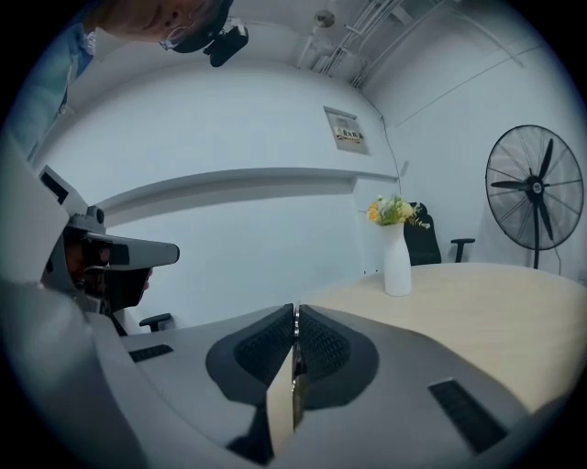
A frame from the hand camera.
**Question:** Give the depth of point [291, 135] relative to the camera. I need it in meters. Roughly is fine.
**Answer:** 0.93

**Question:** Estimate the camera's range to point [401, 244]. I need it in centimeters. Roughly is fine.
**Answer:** 38

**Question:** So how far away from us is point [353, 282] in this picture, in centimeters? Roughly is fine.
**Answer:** 62

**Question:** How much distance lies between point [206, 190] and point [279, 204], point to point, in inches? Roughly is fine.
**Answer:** 21

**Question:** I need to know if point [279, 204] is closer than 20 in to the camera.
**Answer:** no

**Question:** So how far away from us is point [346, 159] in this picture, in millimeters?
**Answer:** 1081

